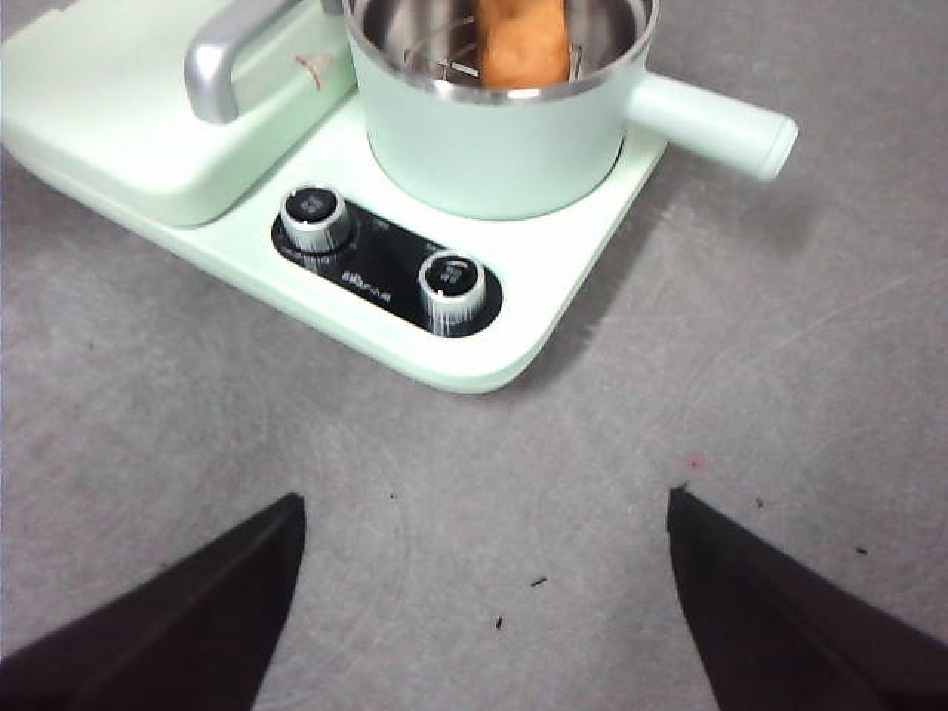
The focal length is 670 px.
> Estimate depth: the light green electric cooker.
The camera is 38.9 cm from the light green electric cooker.
